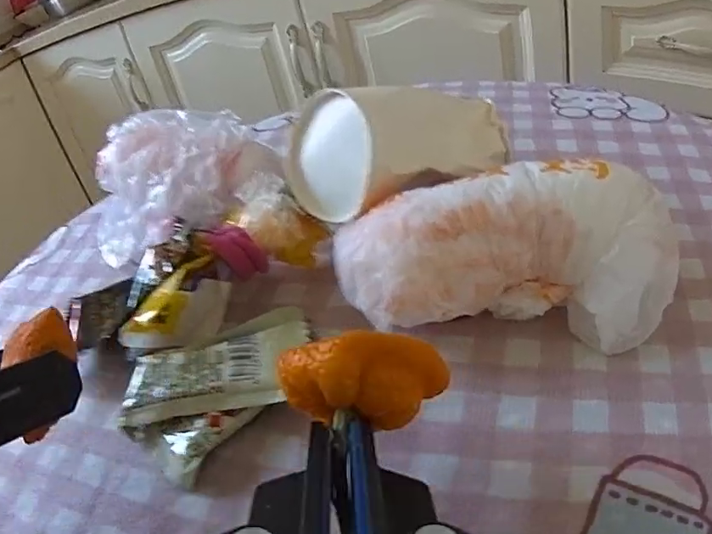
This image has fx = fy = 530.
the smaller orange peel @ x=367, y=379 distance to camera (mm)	114
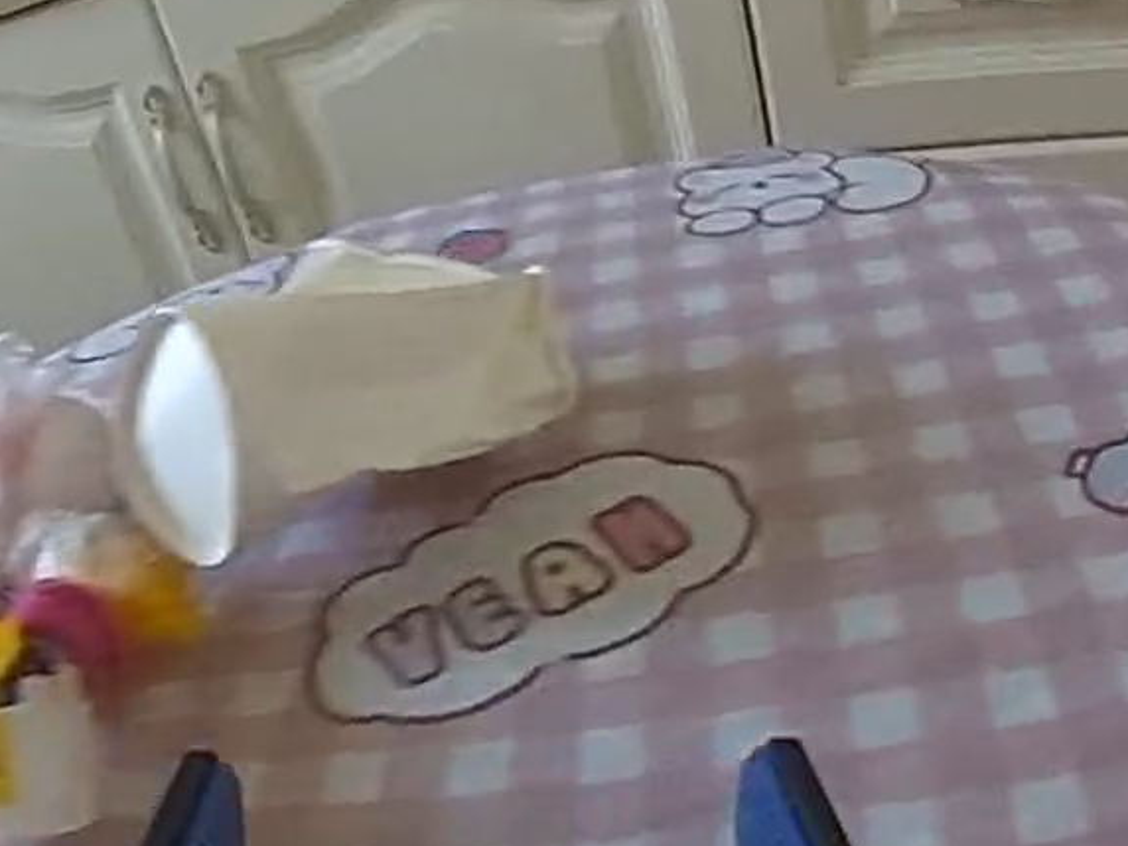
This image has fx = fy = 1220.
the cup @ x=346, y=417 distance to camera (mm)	233
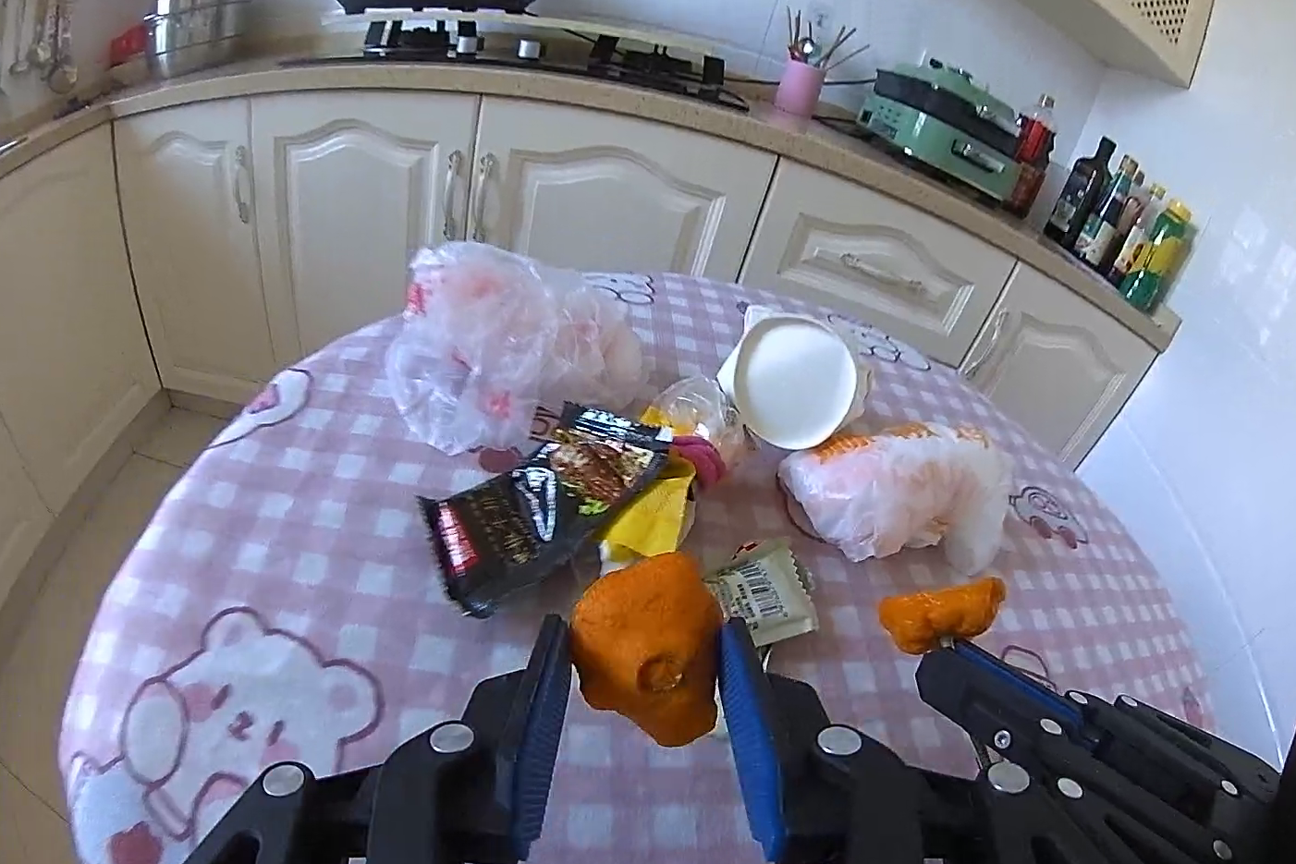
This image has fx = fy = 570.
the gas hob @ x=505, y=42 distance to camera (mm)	664
